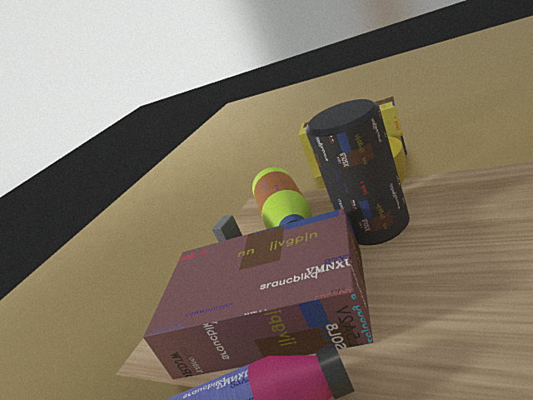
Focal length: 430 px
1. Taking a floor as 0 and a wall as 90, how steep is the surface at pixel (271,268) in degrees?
0
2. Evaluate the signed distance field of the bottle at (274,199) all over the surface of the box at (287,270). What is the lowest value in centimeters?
1.5
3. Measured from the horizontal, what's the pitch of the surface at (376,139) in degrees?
90
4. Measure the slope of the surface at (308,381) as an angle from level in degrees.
45
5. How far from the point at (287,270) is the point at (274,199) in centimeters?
12.6
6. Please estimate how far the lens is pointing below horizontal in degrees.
25
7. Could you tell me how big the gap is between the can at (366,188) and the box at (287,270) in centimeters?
0.6
